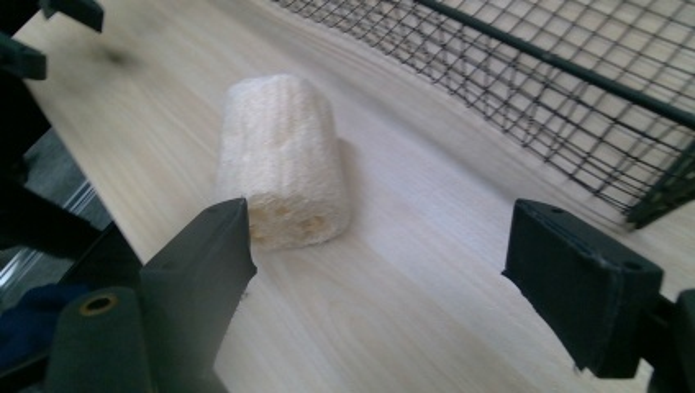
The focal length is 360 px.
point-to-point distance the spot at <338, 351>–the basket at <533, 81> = 7.1 inches.
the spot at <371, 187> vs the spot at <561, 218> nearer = The spot at <561, 218>.
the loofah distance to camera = 6.3 inches.
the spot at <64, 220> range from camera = 18.0 inches.
